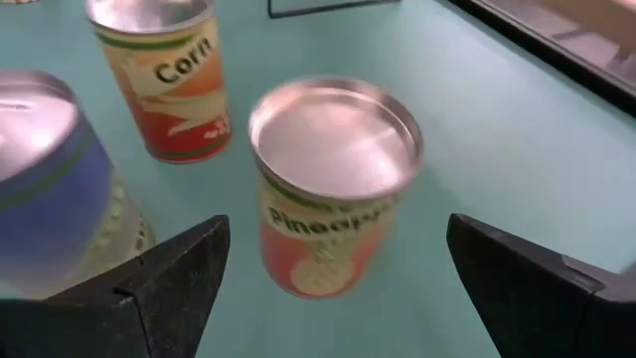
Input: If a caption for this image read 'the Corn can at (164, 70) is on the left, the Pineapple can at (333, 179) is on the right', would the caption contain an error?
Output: no
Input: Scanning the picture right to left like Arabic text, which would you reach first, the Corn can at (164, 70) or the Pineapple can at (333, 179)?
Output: the Pineapple can
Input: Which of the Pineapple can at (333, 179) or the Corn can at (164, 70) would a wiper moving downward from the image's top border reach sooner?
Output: the Corn can
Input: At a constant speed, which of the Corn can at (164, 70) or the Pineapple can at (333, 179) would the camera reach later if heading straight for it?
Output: the Corn can
